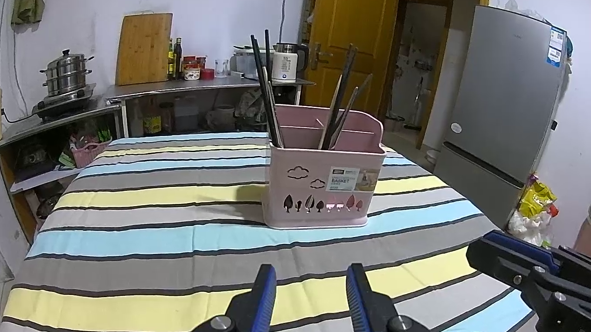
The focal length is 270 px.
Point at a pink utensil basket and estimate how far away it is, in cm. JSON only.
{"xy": [314, 188], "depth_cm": 32.6}
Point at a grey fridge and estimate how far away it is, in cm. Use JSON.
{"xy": [500, 122], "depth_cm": 94.8}
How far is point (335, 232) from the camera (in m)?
0.348
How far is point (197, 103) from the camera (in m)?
1.493
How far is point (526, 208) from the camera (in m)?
1.058
